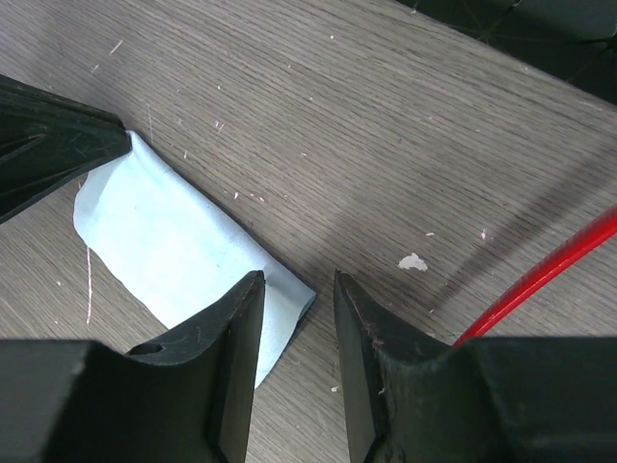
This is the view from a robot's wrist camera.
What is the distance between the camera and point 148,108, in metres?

0.189 m

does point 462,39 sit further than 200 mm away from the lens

no

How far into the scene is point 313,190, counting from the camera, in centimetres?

15.9 cm

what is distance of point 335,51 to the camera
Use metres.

0.154 m

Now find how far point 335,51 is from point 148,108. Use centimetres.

9.8 cm

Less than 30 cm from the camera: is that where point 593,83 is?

yes

